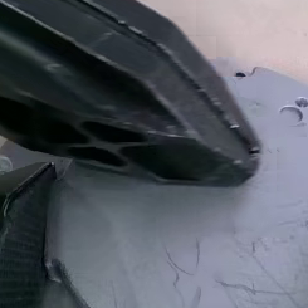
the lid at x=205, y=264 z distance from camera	3.6 inches
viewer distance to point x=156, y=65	3.1 inches
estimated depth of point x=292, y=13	7.0 inches
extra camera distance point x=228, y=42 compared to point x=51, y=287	3.0 inches
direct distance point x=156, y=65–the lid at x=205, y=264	1.5 inches
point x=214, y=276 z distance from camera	3.5 inches
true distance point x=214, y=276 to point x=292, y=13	4.7 inches
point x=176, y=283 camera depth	3.5 inches
